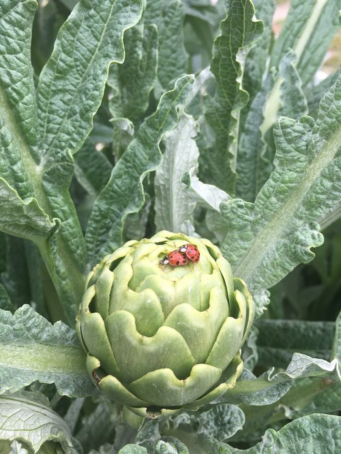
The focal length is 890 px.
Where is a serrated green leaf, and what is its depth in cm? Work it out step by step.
Location: (132, 175)
Endpoints: (89, 258), (184, 76)
Span in the image = sqrt((184 - 89)^2 + (258 - 76)^2) = 205 px
Actual span ≈ 7.2 cm
Depth = focal length * actual span / span in the image = 890 * 7.2 / 205 = 31.3 cm
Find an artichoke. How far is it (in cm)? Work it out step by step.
Location: (164, 326)
Endpoints: (148, 416), (181, 233)
Span in the image = sqrt((181 - 148)^2 + (416 - 233)^2) = 186 px
Actual span ≈ 5.3 cm
Depth = focal length * actual span / span in the image = 890 * 5.3 / 186 = 25.4 cm
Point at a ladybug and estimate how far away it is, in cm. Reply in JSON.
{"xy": [174, 258], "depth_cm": 25.7}
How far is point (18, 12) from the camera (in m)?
0.289
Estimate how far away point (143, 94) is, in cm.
34.3
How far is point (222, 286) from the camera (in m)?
0.262
